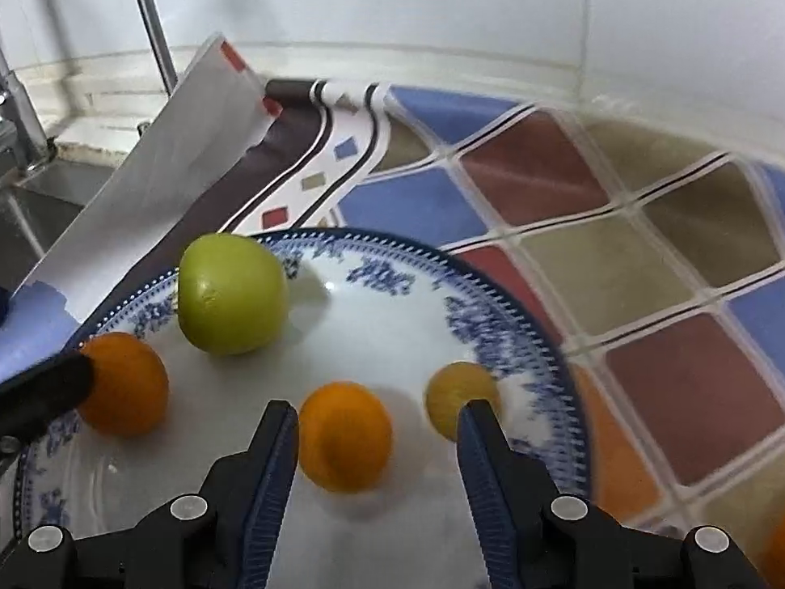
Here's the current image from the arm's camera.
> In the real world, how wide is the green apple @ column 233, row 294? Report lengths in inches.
1.7
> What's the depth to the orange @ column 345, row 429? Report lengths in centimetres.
14.7
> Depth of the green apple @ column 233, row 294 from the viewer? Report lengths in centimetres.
17.9
